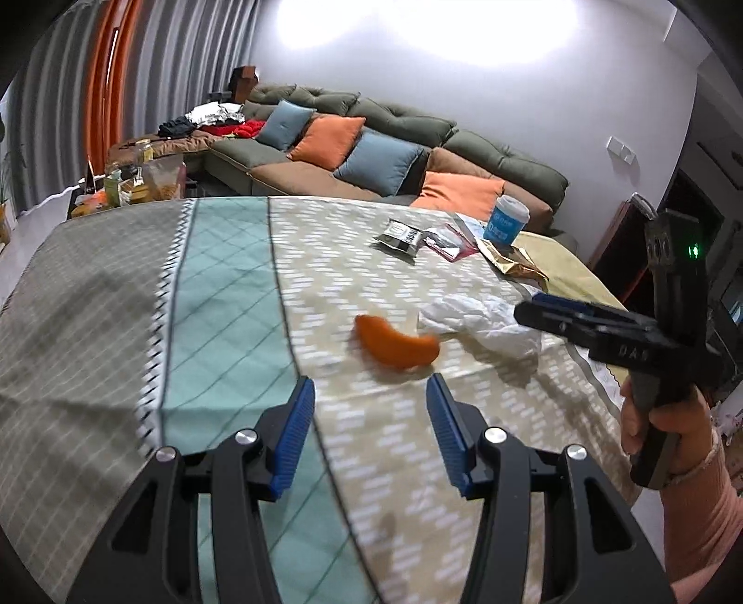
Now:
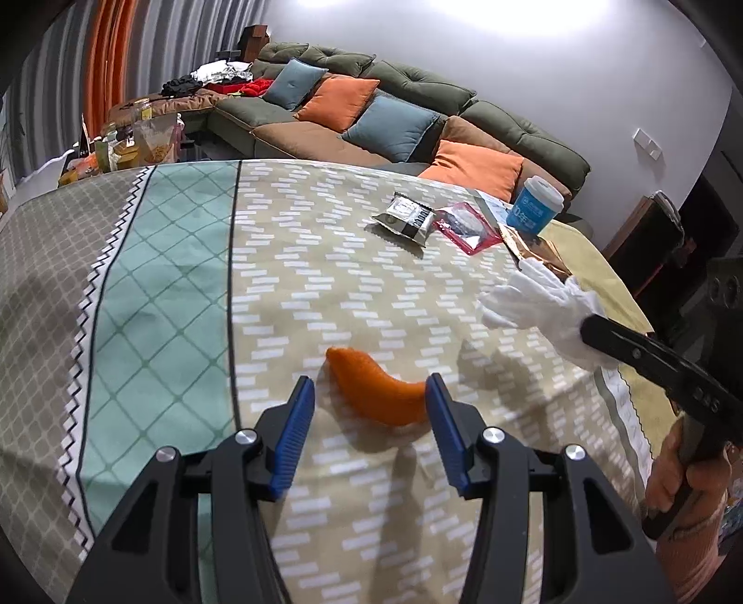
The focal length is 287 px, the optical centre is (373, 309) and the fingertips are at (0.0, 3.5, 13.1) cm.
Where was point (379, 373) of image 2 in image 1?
[392, 329]
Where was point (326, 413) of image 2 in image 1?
[354, 359]
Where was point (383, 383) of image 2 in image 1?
[395, 336]
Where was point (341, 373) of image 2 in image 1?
[366, 330]
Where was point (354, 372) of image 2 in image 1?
[375, 327]
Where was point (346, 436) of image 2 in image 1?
[370, 372]
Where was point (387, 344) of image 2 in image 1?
[394, 319]
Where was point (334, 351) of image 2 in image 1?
[360, 317]
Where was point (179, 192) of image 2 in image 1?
[224, 219]
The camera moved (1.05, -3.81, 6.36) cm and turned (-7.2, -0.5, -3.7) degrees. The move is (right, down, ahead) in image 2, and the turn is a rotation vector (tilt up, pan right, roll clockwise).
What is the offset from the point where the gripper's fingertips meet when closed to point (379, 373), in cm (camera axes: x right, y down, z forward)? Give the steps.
In image 1: (392, 329)
Lens distortion: small
With the camera's turn undone = (392, 329) rotated by (7.2, 0.5, 3.7) degrees = (394, 294)
Parallax in y = 294 - 373 = -79 px
Pixels from centre = 294 - 309 = -15 px
Depth = (focal length * move down - pixels from centre * move ahead) / parallax = (287 * (-3.81) - (-15) * 6.36) / (-79) = (-1093.47 - (-95.4)) / (-79) = -998.07 / (-79) = 12.6 cm
Right of the camera = (x - centre x) * depth / focal length = (379 - 373) * 12.6 / 287 = 0.3 cm
Down from the camera = (y - centre y) * depth / focal length = (373 - 309) * 12.6 / 287 = 2.8 cm
From the fingertips = (right, down, depth) - fingertips = (0.3, 2.8, 12.6) - (0.0, 3.5, 13.1) = (0.3, -0.7, -0.5) cm
Would closing now pinch that exact spot? yes
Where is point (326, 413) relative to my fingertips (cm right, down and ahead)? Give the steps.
In image 1: (354, 359)
Lens distortion: small
With the camera's turn undone = (354, 359) rotated by (7.2, 0.5, 3.7) degrees = (355, 321)
Parallax in y = 321 - 413 = -92 px
Pixels from centre = 321 - 309 = 12 px
Depth = (focal length * move down - pixels from centre * move ahead) / parallax = (287 * (-3.81) - 12 * 6.36) / (-92) = (-1093.47 - 76.32) / (-92) = -1169.79 / (-92) = 12.7 cm
Right of the camera: about -2.2 cm
Down from the camera: about 4.9 cm
From the fingertips = (right, down, depth) - fingertips = (-2.2, 4.9, 12.7) - (0.0, 3.5, 13.1) = (-2.2, 1.4, -0.4) cm
Would closing now pinch that exact spot? maybe
